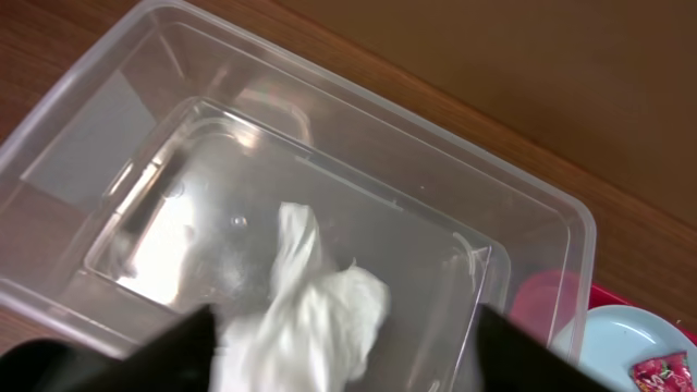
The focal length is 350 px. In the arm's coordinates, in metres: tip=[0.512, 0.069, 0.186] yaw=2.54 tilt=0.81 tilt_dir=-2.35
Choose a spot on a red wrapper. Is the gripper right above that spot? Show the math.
Red wrapper: pixel (659, 374)
Going straight down, the gripper lands at: (304, 320)
Error right in the picture ≈ 0.309 m
Error up in the picture ≈ -0.042 m
Picture right, in the arm's axes = (cos(yaw), sin(yaw)) = (cos(2.54), sin(2.54)) = (-0.824, 0.566)
Picture up, in the arm's axes = (-sin(yaw), cos(yaw)) = (-0.566, -0.824)
Move = error right · picture right + error up · picture up = 0.309 · (-0.824, 0.566) + (-0.042) · (-0.566, -0.824) = (-0.231, 0.210) m
New position = tip + move = (0.512, 0.069) + (-0.231, 0.210) = (0.281, 0.279) m
Distance to move = √((-0.231)² + 0.210²) = 0.312 m
Lined up (within 0.02 m)? 0.312 ≥ 0.02, so no
